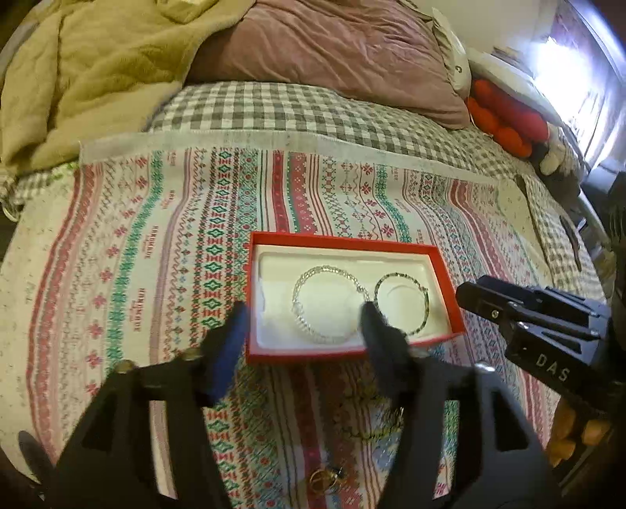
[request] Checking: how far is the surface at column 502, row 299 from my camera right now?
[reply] 4.3 inches
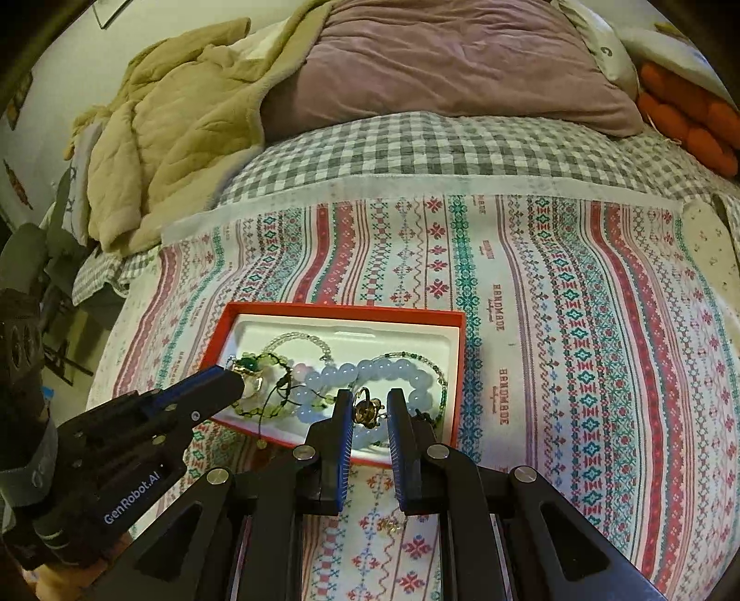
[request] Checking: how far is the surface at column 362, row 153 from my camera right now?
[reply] 12.5 inches
